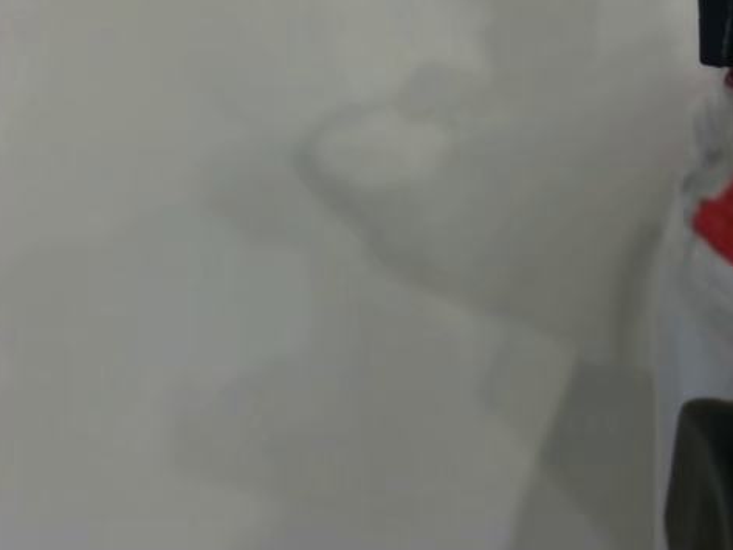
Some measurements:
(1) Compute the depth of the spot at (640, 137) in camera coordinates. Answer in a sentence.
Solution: The estimated depth of the spot at (640, 137) from the camera is 33.0 centimeters.
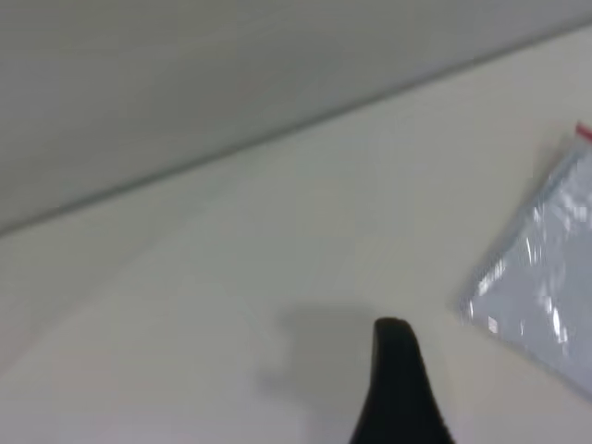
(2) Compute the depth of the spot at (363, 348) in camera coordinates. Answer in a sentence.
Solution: The estimated depth of the spot at (363, 348) from the camera is 59.6 centimeters.
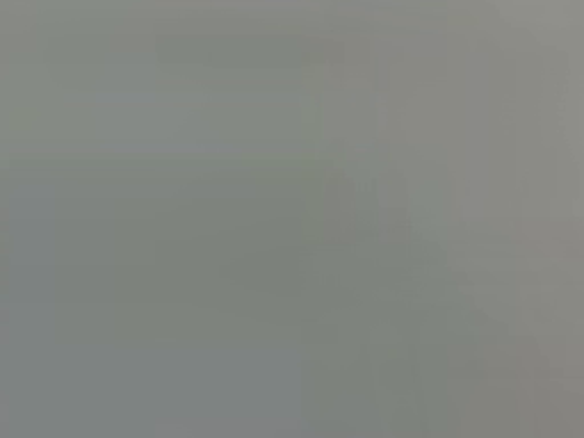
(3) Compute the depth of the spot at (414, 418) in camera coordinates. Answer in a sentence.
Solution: The estimated depth of the spot at (414, 418) from the camera is 52.0 centimeters.
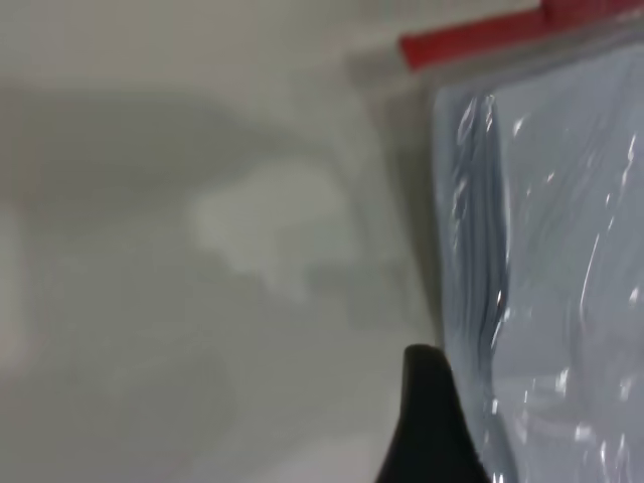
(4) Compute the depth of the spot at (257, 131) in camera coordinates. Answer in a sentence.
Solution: The estimated depth of the spot at (257, 131) from the camera is 20.3 centimeters.
